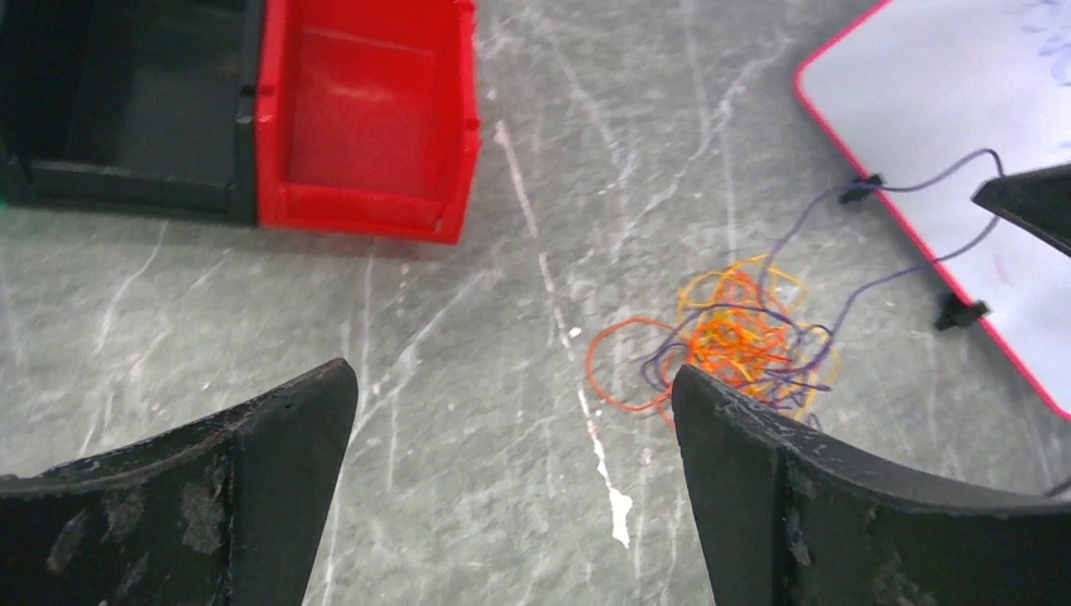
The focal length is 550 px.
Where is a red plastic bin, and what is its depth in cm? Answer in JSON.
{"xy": [366, 95], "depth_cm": 39.5}
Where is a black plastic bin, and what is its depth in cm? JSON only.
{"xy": [128, 72], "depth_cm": 34.4}
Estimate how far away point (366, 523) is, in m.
0.321
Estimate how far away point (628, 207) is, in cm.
44.6
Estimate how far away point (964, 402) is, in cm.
51.3
